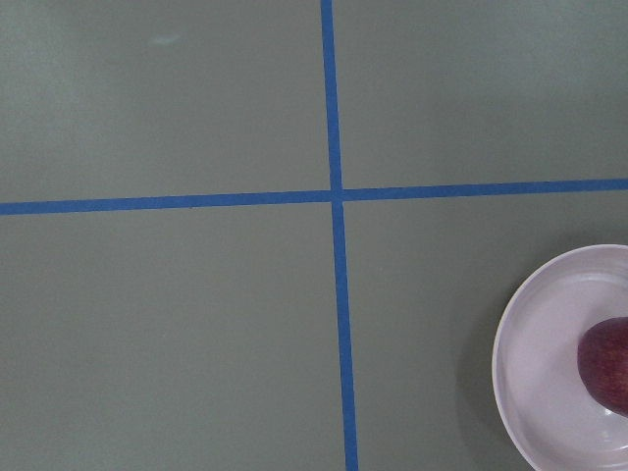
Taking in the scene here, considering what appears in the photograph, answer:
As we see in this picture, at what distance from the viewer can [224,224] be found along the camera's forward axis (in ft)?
1.275

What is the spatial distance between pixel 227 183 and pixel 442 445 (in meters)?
0.285

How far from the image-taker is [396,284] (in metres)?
0.388

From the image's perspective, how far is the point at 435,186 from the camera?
0.397 m

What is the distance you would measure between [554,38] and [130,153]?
0.394 metres

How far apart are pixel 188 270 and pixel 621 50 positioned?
0.437m

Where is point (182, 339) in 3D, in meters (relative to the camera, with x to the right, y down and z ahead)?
(-0.110, 0.084, 0.378)

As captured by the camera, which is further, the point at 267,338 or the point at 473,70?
the point at 473,70

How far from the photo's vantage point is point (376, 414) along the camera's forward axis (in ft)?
1.238

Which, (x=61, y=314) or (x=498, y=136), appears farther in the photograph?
(x=498, y=136)

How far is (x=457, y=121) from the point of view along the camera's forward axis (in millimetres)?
404

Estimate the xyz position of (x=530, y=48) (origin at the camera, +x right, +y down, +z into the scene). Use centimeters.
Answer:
(19.6, -17.2, 41.2)

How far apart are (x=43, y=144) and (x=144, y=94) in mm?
96

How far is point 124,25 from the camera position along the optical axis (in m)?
0.403

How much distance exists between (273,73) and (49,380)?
320mm

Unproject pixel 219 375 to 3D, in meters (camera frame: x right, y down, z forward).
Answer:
(-0.078, 0.114, 0.376)

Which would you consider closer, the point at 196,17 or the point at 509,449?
the point at 509,449

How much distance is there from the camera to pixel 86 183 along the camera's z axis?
15.28 inches

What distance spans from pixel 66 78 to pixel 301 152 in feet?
0.708

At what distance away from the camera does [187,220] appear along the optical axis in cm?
38.8

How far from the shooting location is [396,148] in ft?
1.311
